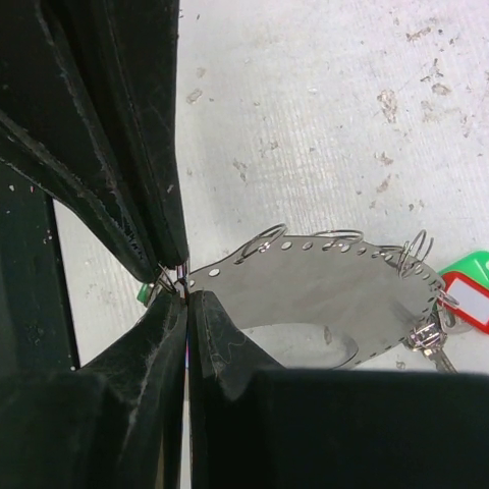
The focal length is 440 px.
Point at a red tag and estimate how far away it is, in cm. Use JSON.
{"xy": [485, 310], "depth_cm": 25.3}
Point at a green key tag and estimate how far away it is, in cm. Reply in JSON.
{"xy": [482, 267], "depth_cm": 25.7}
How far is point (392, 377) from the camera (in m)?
0.034
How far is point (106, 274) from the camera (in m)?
0.291
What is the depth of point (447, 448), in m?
0.031
